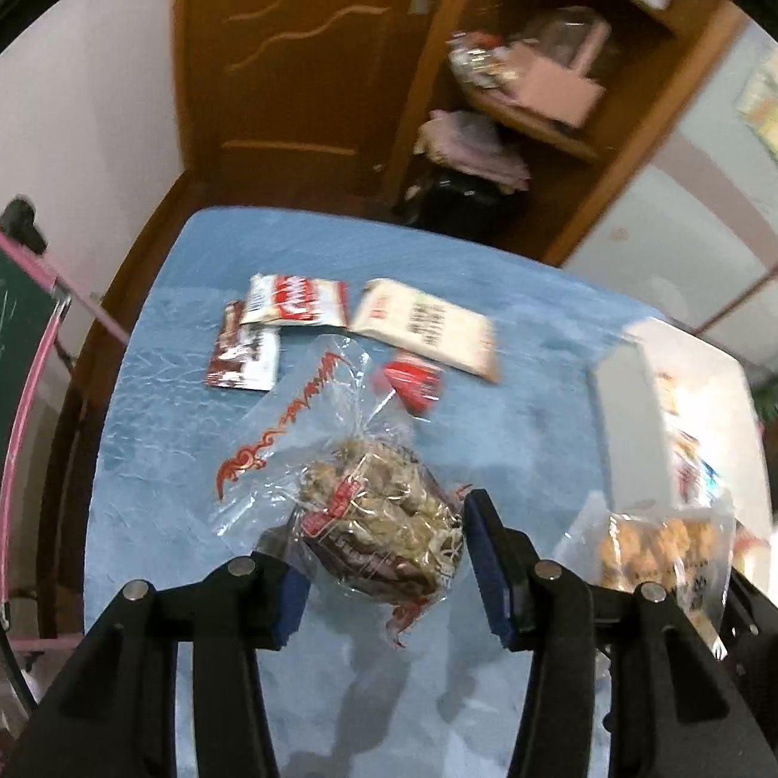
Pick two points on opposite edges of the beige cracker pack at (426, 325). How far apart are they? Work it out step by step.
Actual size ~ 12.2 cm
Edges: (360, 301), (496, 350)
Size in pixels = sqrt((496 - 360)**2 + (350 - 301)**2) = 145 px
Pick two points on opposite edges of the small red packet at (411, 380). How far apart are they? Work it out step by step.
Actual size ~ 4.3 cm
Edges: (389, 363), (437, 400)
Size in pixels = sqrt((437 - 389)**2 + (400 - 363)**2) = 61 px
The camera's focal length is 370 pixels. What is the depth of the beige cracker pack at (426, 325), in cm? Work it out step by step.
Distance = focal length * actual size / size in pixels = 370 * 12.2 / 145 = 31.1 cm
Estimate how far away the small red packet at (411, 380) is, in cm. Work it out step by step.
Distance = focal length * actual size / size in pixels = 370 * 4.3 / 61 = 26.1 cm
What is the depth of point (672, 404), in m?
0.36
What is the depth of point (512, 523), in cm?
26.1
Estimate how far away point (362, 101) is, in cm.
94.0
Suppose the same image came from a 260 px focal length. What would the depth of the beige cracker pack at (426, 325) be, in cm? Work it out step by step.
Distance = focal length * actual size / size in pixels = 260 * 12.2 / 145 = 21.9 cm
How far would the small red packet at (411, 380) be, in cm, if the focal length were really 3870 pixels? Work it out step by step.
Distance = focal length * actual size / size in pixels = 3870 * 4.3 / 61 = 272.8 cm
